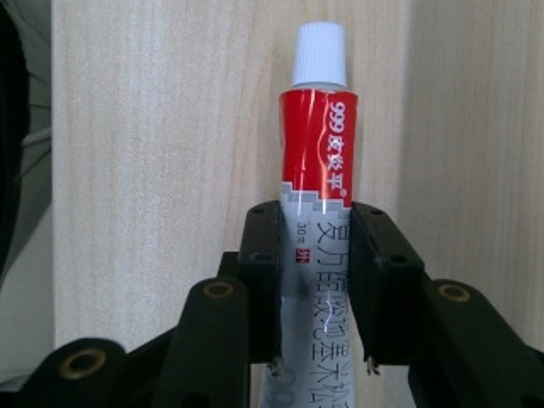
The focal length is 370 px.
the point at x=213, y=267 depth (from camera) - 115 mm
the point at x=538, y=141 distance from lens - 115 mm
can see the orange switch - nope
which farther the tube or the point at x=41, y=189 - the point at x=41, y=189
